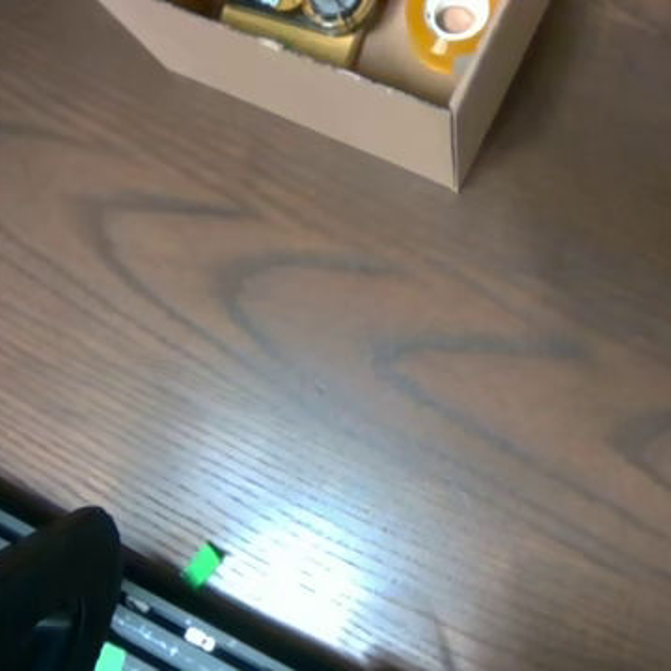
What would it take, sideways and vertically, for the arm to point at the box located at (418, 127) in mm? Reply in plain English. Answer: Needs 7 mm right and 43 mm up to point at the box located at (418, 127).
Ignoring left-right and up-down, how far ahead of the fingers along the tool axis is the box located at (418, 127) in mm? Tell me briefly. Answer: Close to 208 mm.
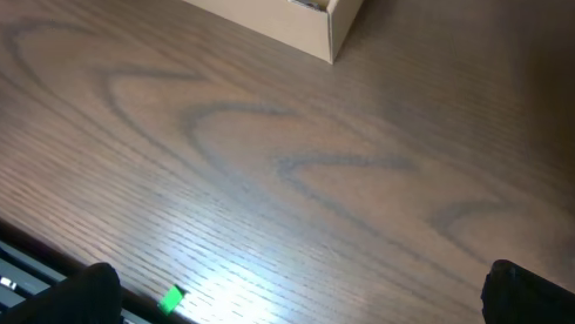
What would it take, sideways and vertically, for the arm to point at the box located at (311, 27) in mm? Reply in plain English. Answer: Needs 10 mm right and 40 mm up to point at the box located at (311, 27).
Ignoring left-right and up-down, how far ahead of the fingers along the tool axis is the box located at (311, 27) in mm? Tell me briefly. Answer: Close to 210 mm.
